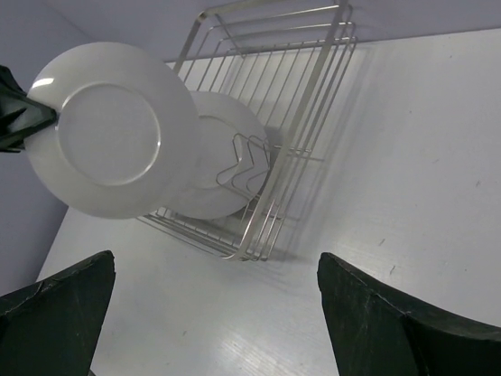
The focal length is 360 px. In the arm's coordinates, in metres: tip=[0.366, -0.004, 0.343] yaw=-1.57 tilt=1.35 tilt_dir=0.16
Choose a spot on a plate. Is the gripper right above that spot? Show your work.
Plate: at (118, 154)
Spot straight below the gripper: (401, 331)
Error right in the picture ≈ -0.213 m
Error up in the picture ≈ 0.185 m
Picture right, in the arm's axes = (cos(yaw), sin(yaw)) = (cos(-1.57), sin(-1.57)) = (0.001, -1.000)
Picture up, in the arm's axes = (-sin(yaw), cos(yaw)) = (1.000, 0.001)
Move = error right * picture right + error up * picture up = -0.213 * (0.001, -1.000) + 0.185 * (1.000, 0.001) = (0.185, 0.213) m
New position = tip + move = (0.366, -0.004) + (0.185, 0.213) = (0.551, 0.209) m
Distance to move = sqrt(0.185^2 + 0.213^2) = 0.282 m
Lined up (within 0.02 m)? 0.282 >= 0.02, so no
